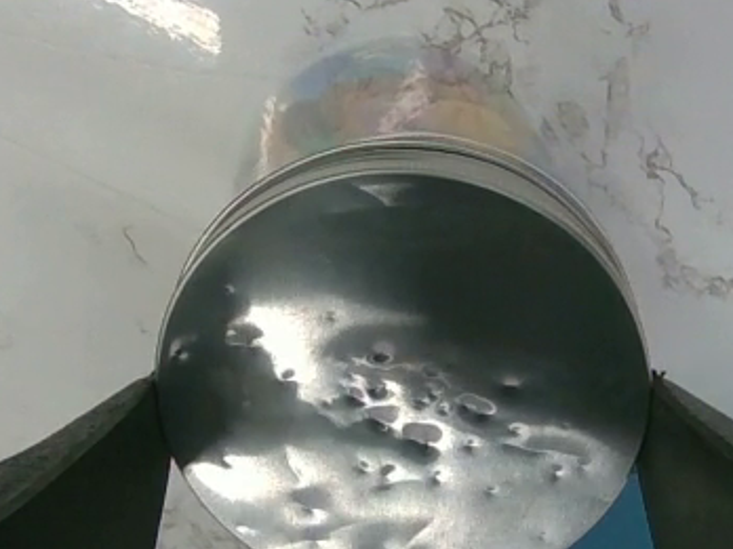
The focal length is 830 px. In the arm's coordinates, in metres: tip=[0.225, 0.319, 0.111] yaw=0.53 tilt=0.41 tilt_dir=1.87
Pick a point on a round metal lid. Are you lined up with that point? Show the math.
Round metal lid: at (403, 367)
Going straight down, the gripper lands at: (405, 404)
Gap right in the picture ≈ -0.001 m
Gap up in the picture ≈ 0.014 m
Picture right, in the arm's axes = (cos(yaw), sin(yaw)) = (cos(0.53), sin(0.53)) = (0.863, 0.506)
Picture up, in the arm's axes = (-sin(yaw), cos(yaw)) = (-0.506, 0.863)
Move = gap right × picture right + gap up × picture up = -0.001 × (0.863, 0.506) + 0.014 × (-0.506, 0.863) = (-0.008, 0.012) m
Target = tip + move = (0.225, 0.319) + (-0.008, 0.012) = (0.217, 0.331) m
Length of the move = √((-0.008)² + 0.012²) = 0.014 m
Lined up (within 0.02 m)? 0.014 < 0.02, so yes
